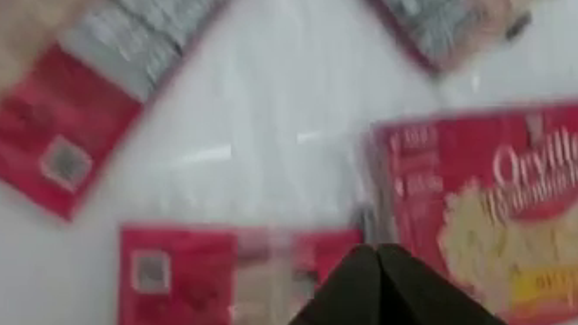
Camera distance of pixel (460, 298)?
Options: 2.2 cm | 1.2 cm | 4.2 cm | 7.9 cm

7.9 cm

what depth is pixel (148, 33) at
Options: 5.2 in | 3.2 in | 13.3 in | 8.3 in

8.3 in

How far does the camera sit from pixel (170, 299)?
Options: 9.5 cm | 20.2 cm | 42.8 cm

20.2 cm

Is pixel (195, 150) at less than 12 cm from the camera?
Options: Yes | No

No

